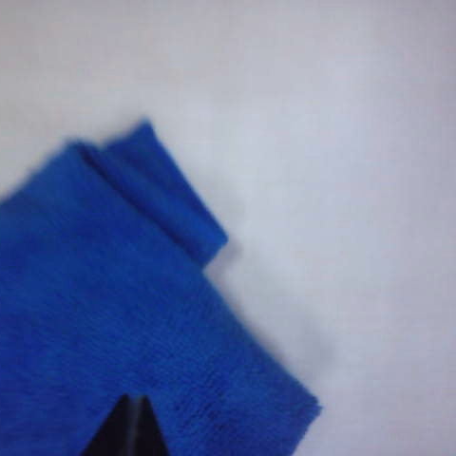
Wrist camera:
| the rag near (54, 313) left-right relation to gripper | Left. |
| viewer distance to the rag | 5.9 in. |
